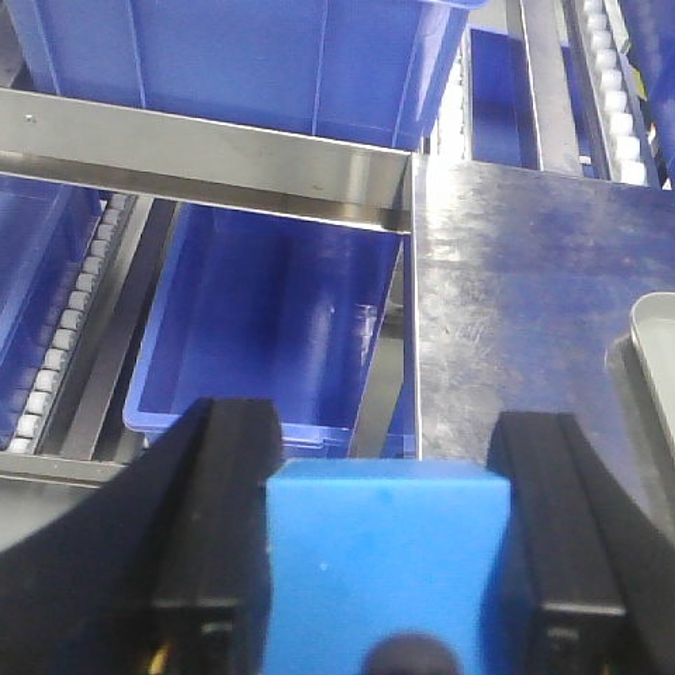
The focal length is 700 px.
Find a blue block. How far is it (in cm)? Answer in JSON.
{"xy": [388, 564], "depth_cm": 9.1}
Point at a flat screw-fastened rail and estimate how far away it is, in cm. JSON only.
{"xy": [172, 161], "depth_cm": 58.4}
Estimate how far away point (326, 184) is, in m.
0.594
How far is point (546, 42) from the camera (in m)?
0.677
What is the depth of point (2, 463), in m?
0.919
